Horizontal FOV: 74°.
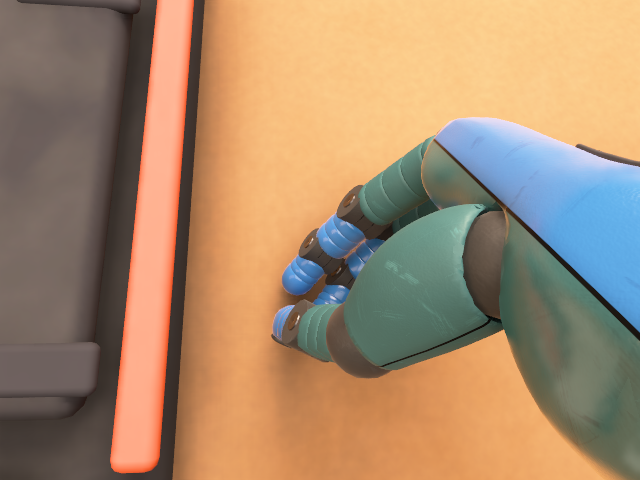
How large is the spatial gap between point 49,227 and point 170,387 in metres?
0.069

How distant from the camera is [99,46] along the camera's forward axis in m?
0.158

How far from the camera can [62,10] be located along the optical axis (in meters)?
0.160

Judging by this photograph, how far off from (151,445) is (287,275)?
3.06 inches

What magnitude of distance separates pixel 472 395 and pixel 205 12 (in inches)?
9.00

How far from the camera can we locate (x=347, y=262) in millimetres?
180

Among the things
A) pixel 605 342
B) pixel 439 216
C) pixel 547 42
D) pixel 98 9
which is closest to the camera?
pixel 605 342

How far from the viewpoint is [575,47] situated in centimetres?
24.0

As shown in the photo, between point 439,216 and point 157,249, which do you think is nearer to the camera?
point 439,216

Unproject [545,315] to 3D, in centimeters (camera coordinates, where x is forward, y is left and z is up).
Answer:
(6.4, -3.4, -1.1)

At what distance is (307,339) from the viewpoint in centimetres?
13.3

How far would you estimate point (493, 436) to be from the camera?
0.595 feet

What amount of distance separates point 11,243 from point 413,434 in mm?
166

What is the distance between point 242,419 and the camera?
17.4cm

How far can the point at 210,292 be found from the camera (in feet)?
0.610

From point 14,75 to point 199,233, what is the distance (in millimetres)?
88

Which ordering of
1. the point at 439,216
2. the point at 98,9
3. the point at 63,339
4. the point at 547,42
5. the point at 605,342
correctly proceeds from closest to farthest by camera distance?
1. the point at 605,342
2. the point at 439,216
3. the point at 63,339
4. the point at 98,9
5. the point at 547,42

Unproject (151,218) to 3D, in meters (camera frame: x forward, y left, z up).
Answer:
(0.143, 0.057, 0.007)

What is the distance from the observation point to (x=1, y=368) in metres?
0.125

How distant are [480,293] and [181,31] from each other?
0.148 metres

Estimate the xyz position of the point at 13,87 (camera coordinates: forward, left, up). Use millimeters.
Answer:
(151, 109, 54)

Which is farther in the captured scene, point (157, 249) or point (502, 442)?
point (502, 442)

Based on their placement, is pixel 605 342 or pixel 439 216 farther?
pixel 439 216
